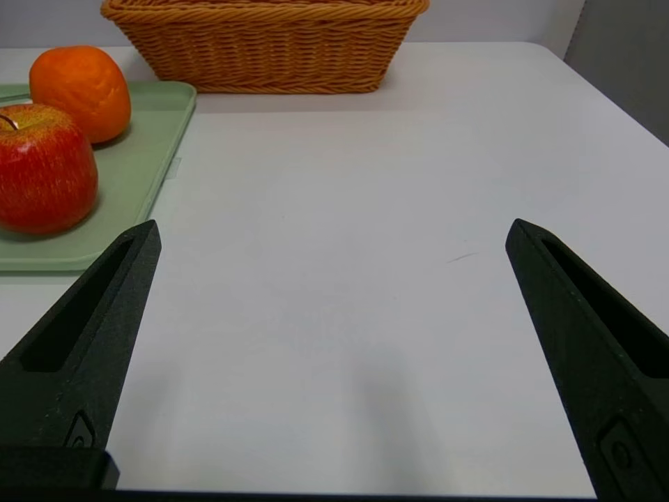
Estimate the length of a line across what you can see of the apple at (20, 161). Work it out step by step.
True size ≈ 7.8 cm
Opposite edges: (9, 106), (35, 233)
Size in pixels = √((35 - 9)² + (233 - 106)²) = 130 px
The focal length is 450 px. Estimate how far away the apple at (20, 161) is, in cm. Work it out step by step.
Depth = focal length · true size / size in pixels = 450 · 7.8 / 130 = 27.0 cm
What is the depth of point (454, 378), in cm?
21.1
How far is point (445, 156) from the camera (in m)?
0.361
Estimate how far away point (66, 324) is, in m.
0.084
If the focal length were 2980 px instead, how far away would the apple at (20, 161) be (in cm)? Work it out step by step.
Depth = focal length · true size / size in pixels = 2980 · 7.8 / 130 = 178.8 cm
